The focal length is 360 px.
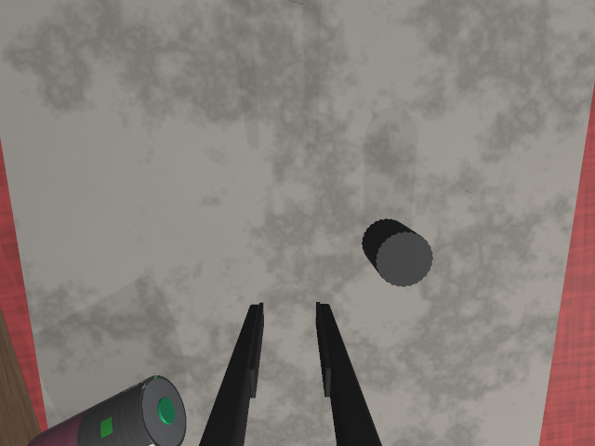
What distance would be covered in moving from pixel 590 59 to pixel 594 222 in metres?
0.072

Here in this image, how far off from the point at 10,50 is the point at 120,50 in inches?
1.72

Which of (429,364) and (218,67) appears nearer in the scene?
(218,67)

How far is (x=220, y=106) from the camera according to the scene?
0.151 meters

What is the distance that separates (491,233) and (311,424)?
0.129 meters

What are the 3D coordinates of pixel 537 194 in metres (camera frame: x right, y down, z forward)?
(0.109, -0.013, 0.162)

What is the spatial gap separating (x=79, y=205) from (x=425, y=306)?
16.5 cm

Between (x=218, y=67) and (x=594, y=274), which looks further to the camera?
(x=594, y=274)

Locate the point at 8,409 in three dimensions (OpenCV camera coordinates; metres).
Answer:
(-0.713, 0.460, 0.883)

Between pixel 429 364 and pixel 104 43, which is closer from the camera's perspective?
pixel 104 43

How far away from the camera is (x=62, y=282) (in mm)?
164

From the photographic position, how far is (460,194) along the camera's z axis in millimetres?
161

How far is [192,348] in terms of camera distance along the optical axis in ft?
0.566

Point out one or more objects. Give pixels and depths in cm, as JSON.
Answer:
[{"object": "battery", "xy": [125, 419], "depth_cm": 14.7}, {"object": "cap", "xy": [397, 252], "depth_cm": 13.7}]

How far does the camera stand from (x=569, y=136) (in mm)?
157

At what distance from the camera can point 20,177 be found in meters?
0.154

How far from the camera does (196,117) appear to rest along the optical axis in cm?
15.1

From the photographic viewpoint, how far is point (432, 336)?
0.573 feet
